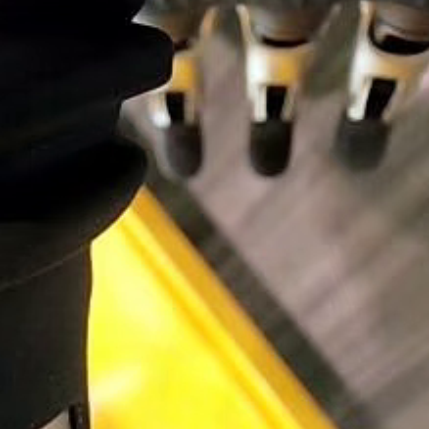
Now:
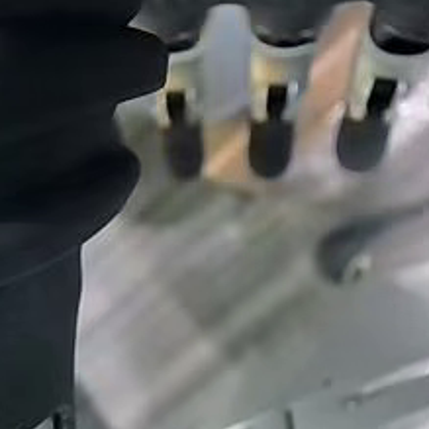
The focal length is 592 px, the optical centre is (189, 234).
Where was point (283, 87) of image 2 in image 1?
on the gripper
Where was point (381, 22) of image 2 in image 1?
on the gripper
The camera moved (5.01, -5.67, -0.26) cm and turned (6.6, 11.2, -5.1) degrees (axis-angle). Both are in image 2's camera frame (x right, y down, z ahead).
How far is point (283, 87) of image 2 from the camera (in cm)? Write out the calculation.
In image 1: it moves with the camera, so can't triangulate
Estimated depth ≈ 19.0 cm
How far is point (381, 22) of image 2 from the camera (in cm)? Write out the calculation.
In image 1: it moves with the camera, so can't triangulate
Estimated depth ≈ 12.9 cm
